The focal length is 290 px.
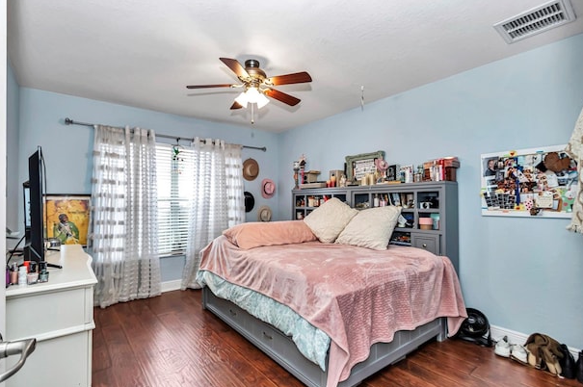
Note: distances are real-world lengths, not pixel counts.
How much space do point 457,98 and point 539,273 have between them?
1.73m

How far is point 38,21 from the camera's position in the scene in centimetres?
206

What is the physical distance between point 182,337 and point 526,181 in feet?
10.9

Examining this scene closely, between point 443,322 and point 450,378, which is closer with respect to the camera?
point 450,378

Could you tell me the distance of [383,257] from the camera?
2.43m

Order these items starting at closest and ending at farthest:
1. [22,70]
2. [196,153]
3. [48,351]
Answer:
[48,351] → [22,70] → [196,153]

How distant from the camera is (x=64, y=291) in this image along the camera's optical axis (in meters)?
1.36

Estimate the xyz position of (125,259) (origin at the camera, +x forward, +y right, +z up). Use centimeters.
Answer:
(371, -212, -84)

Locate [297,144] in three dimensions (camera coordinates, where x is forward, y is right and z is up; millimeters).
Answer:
(4956, 96, 823)

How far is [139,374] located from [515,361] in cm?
288

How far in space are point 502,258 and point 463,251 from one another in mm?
316

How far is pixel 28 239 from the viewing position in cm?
179

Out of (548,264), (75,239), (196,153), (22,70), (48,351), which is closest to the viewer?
(48,351)

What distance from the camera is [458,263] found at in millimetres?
2902

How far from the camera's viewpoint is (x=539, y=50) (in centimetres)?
245

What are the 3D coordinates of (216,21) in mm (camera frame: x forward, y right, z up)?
(2058, -529, 1208)

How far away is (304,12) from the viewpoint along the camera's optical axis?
198 centimetres

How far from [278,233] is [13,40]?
9.07 ft

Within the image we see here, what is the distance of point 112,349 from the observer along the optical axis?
2.45 metres

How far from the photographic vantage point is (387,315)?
79.1 inches

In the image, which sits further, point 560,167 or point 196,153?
point 196,153

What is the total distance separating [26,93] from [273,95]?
2.88 meters

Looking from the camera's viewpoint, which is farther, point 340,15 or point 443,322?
point 443,322
